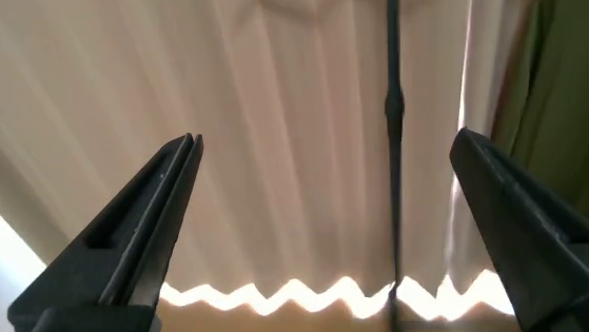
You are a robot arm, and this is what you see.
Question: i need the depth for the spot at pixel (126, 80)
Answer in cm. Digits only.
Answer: 83.7

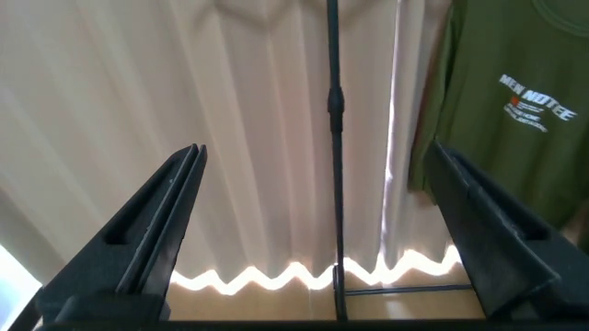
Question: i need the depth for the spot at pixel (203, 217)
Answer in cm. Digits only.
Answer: 107.3

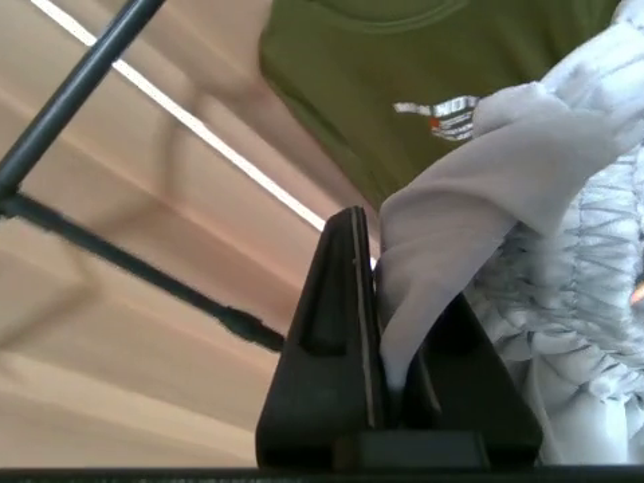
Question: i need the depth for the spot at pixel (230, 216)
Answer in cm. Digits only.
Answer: 70.8

